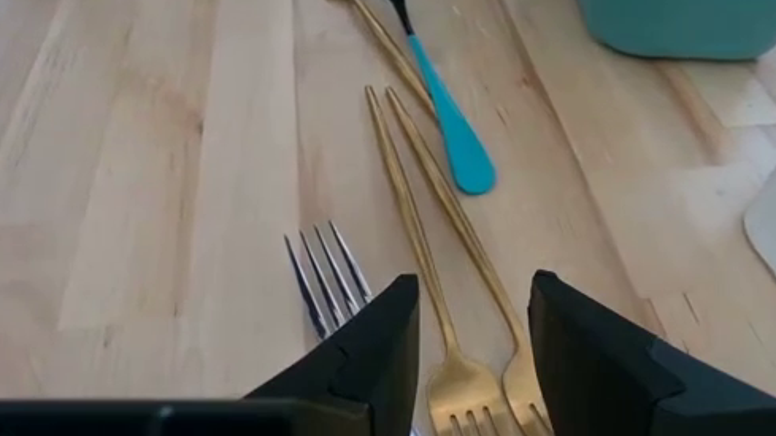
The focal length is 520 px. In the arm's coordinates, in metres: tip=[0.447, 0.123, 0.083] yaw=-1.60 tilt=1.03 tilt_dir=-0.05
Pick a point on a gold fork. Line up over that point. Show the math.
Gold fork: at (468, 406)
Spot straight below the gripper: (449, 417)
Gap right in the image ~ 0.007 m
Gap up in the image ~ 0.004 m
Image right, in the arm's axes = (cos(yaw), sin(yaw)) = (cos(-1.60), sin(-1.60)) = (-0.029, -1.000)
Image up, in the arm's axes = (-sin(yaw), cos(yaw)) = (1.000, -0.029)
Move = gap right * image right + gap up * image up = 0.007 * (-0.029, -1.000) + 0.004 * (1.000, -0.029) = (0.004, -0.007) m
Goal = tip + move = (0.447, 0.123) + (0.004, -0.007) = (0.451, 0.116) m
Distance to move = sqrt(0.004**2 + (-0.007)**2) = 0.008 m
Lined up to begin with (within 0.02 m)? 0.008 < 0.02, so yes
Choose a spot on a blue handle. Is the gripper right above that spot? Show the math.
Blue handle: at (472, 167)
Spot straight below the gripper: (449, 417)
Gap right in the image ~ 0.013 m
Gap up in the image ~ 0.116 m
Image right, in the arm's axes = (cos(yaw), sin(yaw)) = (cos(-1.60), sin(-1.60)) = (-0.029, -1.000)
Image up, in the arm's axes = (-sin(yaw), cos(yaw)) = (1.000, -0.029)
Move = gap right * image right + gap up * image up = 0.013 * (-0.029, -1.000) + 0.116 * (1.000, -0.029) = (0.116, -0.016) m
Goal = tip + move = (0.447, 0.123) + (0.116, -0.016) = (0.563, 0.107) m
Distance to move = sqrt(0.116**2 + (-0.016)**2) = 0.117 m
Lined up (within 0.02 m)? 0.117 >= 0.02, so no
